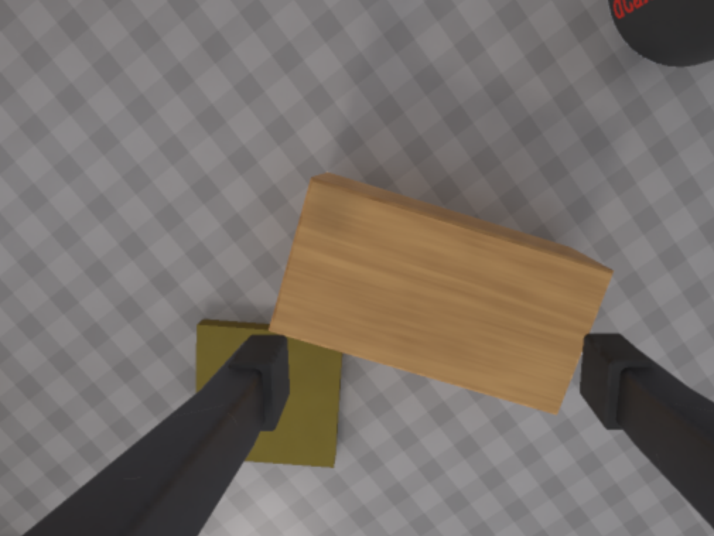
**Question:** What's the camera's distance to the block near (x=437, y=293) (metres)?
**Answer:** About 0.158 metres.

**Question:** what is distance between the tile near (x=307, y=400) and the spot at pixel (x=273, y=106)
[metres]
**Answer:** ~0.110 metres

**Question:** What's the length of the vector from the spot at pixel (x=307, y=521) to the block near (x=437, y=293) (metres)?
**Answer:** Just about 0.127 metres.

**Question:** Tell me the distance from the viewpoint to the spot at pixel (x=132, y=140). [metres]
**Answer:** The depth is 0.197 metres.

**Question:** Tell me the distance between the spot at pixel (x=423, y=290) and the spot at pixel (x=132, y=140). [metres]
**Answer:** It comes to 0.121 metres.

